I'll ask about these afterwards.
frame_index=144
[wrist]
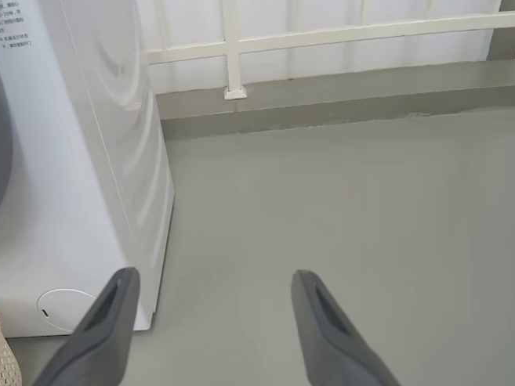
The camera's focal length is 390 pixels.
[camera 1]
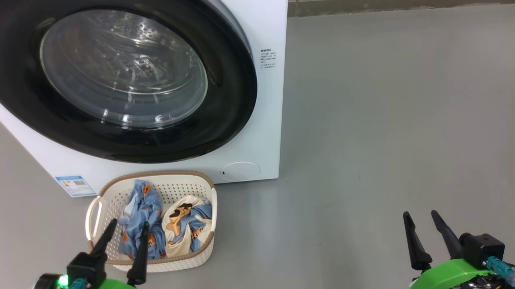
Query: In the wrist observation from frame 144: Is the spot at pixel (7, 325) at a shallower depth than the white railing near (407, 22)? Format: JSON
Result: {"estimate": true}
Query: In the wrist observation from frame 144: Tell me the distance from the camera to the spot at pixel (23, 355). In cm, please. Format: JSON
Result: {"estimate_cm": 55.0}
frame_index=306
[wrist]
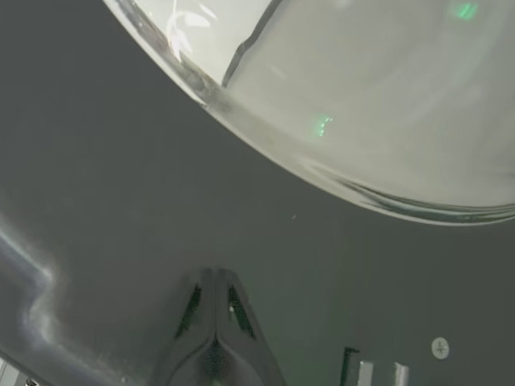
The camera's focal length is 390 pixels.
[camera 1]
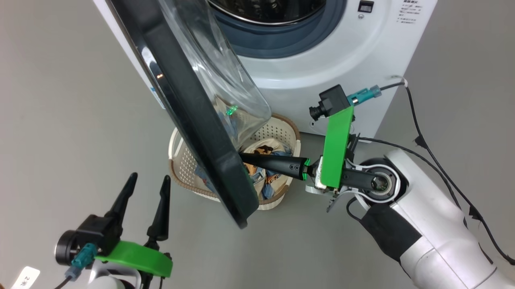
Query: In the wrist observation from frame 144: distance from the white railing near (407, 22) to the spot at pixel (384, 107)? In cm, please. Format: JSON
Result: {"estimate_cm": 24.0}
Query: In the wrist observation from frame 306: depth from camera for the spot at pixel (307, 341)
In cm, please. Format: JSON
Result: {"estimate_cm": 10.3}
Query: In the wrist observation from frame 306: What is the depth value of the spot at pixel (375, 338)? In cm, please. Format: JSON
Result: {"estimate_cm": 11.1}
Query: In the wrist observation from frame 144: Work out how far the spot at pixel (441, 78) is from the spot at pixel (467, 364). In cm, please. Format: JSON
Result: {"estimate_cm": 96.0}
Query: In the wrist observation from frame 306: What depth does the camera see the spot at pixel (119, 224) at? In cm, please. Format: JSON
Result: {"estimate_cm": 9.1}
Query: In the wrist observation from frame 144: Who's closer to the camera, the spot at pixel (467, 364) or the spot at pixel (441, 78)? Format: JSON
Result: {"estimate": "spot at pixel (467, 364)"}
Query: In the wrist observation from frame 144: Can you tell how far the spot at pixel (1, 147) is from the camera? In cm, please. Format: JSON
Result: {"estimate_cm": 36.2}
